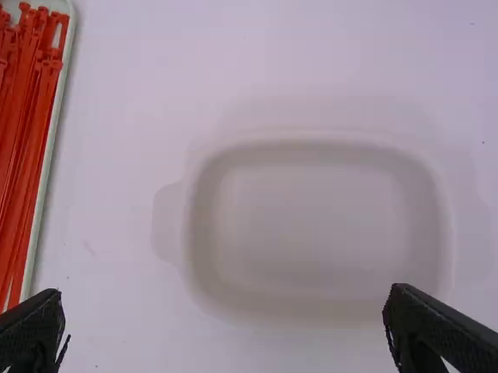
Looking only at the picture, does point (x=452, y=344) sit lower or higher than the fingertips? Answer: lower
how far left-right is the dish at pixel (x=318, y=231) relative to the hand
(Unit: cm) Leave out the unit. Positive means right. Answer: +8
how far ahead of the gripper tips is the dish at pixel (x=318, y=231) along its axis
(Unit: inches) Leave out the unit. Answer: 6
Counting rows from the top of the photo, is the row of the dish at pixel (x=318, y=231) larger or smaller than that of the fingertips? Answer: smaller
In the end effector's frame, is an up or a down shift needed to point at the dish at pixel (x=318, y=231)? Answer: down
